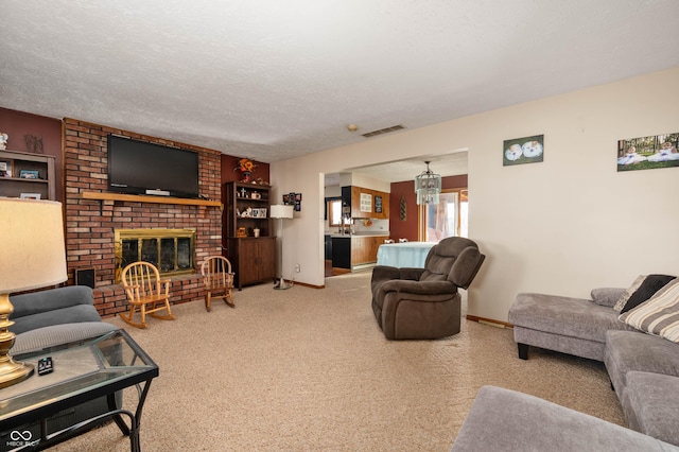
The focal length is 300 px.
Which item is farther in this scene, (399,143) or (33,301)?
(399,143)

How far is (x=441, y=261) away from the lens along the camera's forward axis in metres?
3.40

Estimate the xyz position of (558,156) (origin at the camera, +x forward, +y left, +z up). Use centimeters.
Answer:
(293, -217, 69)

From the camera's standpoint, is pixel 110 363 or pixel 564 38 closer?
pixel 110 363

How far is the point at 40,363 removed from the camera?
127cm

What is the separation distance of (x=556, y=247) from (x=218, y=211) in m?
4.73

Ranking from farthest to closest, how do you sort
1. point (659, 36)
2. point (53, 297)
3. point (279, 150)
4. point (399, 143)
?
point (279, 150) > point (399, 143) > point (53, 297) > point (659, 36)

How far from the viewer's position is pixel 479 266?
2932 millimetres

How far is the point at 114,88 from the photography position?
275 cm

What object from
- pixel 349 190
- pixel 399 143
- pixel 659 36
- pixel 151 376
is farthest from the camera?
pixel 349 190

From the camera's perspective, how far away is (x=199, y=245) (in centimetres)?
480

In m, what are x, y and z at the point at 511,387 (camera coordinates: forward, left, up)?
(2.01, -1.17, -1.10)

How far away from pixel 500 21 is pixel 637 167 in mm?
1883

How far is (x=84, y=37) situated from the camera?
6.57 ft

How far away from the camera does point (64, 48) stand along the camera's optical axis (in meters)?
2.11

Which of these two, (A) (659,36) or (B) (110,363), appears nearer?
(B) (110,363)

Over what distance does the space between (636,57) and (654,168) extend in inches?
36.2

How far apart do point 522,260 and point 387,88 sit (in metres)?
2.26

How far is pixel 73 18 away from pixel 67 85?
1.19 meters

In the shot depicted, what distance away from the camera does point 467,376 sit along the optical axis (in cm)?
217

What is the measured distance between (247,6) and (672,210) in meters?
3.55

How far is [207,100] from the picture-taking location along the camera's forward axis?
3.02m

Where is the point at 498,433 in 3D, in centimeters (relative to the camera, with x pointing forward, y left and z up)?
(94, -51, -66)
